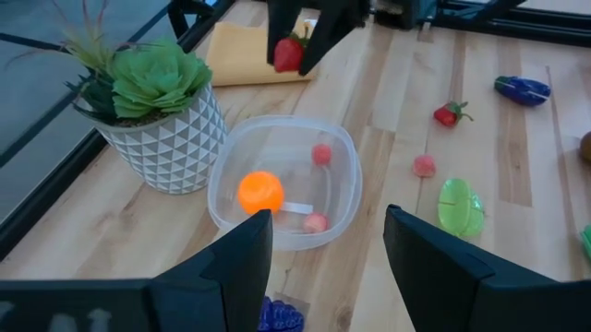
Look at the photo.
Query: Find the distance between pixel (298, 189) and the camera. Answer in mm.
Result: 387
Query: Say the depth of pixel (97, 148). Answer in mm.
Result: 436
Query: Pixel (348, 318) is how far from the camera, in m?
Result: 0.303
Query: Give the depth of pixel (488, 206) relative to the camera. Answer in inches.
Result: 14.4
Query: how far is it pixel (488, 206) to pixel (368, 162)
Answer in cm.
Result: 15.4
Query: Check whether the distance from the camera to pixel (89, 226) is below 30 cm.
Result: no
